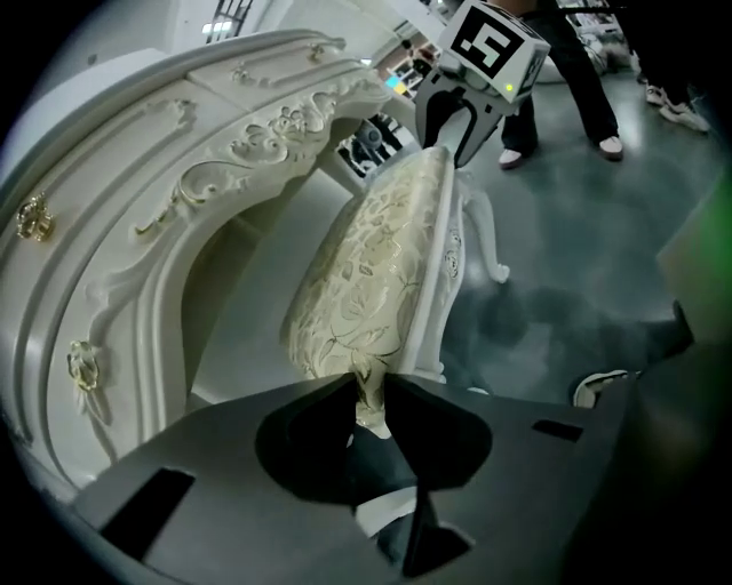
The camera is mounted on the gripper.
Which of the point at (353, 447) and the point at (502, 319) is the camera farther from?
point at (353, 447)
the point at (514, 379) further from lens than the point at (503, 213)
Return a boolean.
false
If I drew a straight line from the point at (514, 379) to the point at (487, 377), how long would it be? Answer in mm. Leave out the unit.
66
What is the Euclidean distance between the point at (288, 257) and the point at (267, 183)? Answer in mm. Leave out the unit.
442
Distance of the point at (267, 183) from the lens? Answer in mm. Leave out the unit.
123
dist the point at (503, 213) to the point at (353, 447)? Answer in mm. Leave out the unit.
1014
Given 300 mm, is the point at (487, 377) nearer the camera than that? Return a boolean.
false
